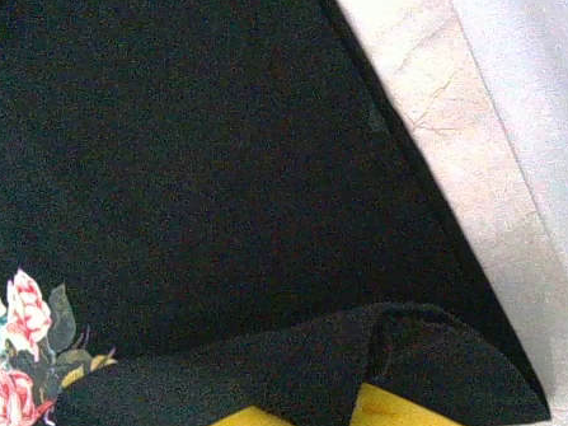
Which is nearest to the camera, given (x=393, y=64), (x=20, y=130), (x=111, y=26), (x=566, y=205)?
(x=566, y=205)

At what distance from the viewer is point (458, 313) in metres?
0.199

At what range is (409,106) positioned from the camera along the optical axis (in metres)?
0.207

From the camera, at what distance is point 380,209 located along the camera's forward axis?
0.215m

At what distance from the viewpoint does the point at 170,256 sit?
0.282m

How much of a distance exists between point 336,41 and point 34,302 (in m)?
0.269

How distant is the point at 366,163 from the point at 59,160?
8.33 inches

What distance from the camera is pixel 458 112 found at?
0.643ft

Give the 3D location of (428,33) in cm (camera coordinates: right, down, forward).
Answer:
(5.9, -7.3, 20.1)

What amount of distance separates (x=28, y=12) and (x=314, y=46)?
21.8 centimetres

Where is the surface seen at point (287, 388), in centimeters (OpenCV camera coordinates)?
(0.1, 3.0, 8.6)

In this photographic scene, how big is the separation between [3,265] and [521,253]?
34.4 centimetres

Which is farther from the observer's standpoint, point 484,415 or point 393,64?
point 393,64

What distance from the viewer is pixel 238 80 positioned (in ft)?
0.828

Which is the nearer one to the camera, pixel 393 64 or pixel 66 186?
pixel 393 64

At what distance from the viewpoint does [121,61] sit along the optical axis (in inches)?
11.67

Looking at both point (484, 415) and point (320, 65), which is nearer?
point (484, 415)

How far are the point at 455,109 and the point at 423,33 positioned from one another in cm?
3.5

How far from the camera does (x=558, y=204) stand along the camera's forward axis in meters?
0.177

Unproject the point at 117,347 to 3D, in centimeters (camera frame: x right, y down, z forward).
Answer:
(-10.0, 8.1, 30.8)

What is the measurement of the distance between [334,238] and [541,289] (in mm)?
89

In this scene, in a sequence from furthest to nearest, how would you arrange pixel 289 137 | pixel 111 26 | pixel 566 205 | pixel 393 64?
pixel 111 26 > pixel 289 137 > pixel 393 64 > pixel 566 205

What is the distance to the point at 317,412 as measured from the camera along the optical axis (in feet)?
0.253
